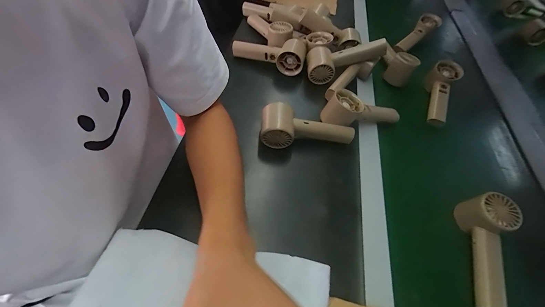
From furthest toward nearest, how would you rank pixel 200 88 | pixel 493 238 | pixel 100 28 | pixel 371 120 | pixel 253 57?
pixel 253 57
pixel 371 120
pixel 493 238
pixel 200 88
pixel 100 28

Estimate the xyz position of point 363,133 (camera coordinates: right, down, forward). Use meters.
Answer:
(0.170, -0.037, 0.457)

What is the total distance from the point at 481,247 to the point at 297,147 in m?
0.295

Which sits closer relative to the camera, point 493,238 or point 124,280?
point 124,280

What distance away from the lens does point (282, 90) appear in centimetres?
54.8

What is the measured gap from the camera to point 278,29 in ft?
1.765

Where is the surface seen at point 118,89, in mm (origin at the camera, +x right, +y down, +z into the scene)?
(-145, -60, 231)

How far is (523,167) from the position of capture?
48.7cm

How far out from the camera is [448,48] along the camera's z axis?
772mm

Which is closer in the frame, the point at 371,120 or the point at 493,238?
the point at 493,238

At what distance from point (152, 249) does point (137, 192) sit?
0.260ft

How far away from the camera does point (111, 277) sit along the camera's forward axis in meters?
0.281

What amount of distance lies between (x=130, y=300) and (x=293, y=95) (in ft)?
1.472

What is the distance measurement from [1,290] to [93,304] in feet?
0.274

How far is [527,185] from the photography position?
48.6cm

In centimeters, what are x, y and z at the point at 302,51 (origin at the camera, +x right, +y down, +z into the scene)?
(6.5, -22.1, 53.1)

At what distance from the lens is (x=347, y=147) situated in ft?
1.380

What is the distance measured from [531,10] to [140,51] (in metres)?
1.405

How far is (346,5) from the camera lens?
80.5 centimetres

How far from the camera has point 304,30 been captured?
0.570 metres

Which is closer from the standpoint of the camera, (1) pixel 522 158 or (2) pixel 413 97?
(1) pixel 522 158

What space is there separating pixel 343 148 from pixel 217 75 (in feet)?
0.776

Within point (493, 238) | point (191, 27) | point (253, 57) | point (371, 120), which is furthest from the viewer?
point (253, 57)
